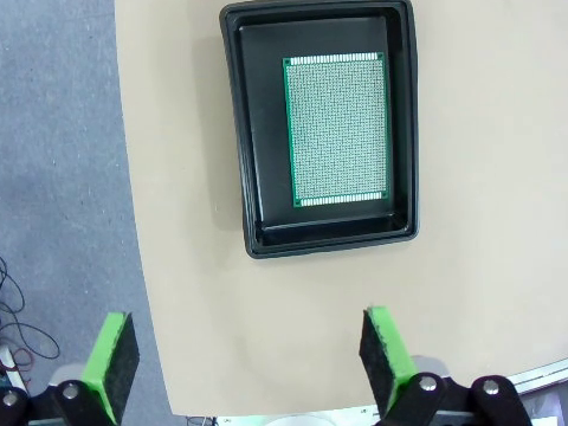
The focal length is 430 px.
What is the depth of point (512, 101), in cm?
32.3
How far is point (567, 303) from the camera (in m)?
0.388
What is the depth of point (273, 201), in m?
0.345
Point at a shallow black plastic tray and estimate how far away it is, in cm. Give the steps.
Pixel: (263, 31)
Edge pixels: (237, 132), (416, 111)
Size in pixels = sqrt((416 - 237)^2 + (132 - 111)^2) = 180 px
Actual size ≈ 13.3 cm
Distance = focal length * actual size / size in pixels = 430 * 13.3 / 180 = 31.8 cm
